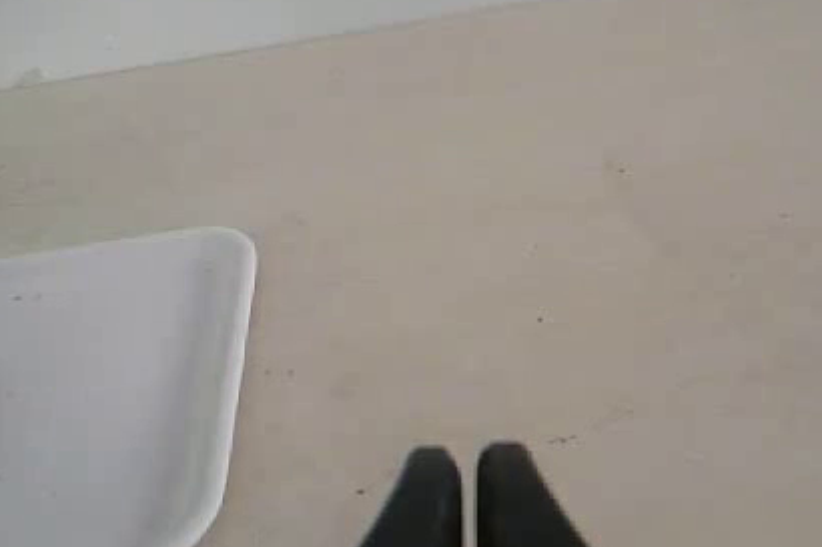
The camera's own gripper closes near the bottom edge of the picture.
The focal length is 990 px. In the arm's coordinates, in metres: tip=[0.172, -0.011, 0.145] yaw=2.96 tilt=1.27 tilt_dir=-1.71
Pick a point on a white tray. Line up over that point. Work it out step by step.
White tray: at (97, 351)
Going straight down, the gripper lands: below the picture
Gap right in the picture ≈ -0.177 m
Gap up in the picture ≈ 0.231 m
Picture right, in the arm's axes = (cos(yaw), sin(yaw)) = (cos(2.96), sin(2.96)) = (-0.984, 0.181)
Picture up, in the arm's axes = (-sin(yaw), cos(yaw)) = (-0.181, -0.984)
Move = gap right × picture right + gap up × picture up = -0.177 × (-0.984, 0.181) + 0.231 × (-0.181, -0.984) = (0.132, -0.259) m
Target = tip + move = (0.172, -0.011) + (0.132, -0.259) = (0.304, -0.270) m
Distance to move = √(0.132² + (-0.259)²) = 0.291 m
Lined up already (within 0.02 m)? 0.291 ≥ 0.02, so no
